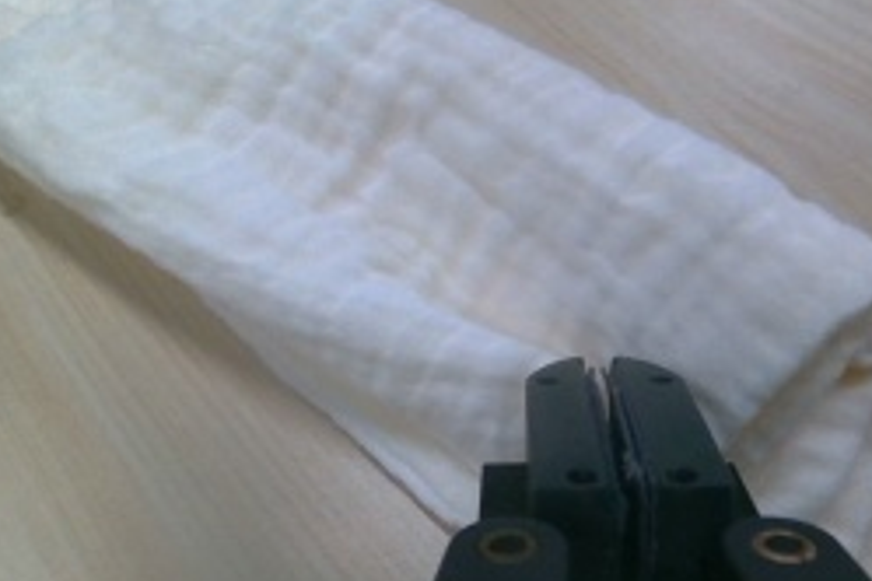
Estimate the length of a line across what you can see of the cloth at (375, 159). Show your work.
Real span ~ 7.6 cm
Edge pixels: (268, 370), (451, 12)
Span in the image = sqrt((451 - 268)**2 + (370 - 12)**2) = 402 px
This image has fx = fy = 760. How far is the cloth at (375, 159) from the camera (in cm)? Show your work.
Distance = focal length * real span / span in the image = 760 * 7.6 / 402 = 14.4 cm
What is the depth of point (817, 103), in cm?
14.7
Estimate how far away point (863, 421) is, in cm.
9.5
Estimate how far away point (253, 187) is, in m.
0.140
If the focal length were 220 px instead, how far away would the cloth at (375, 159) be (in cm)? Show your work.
Distance = focal length * real span / span in the image = 220 * 7.6 / 402 = 4.2 cm
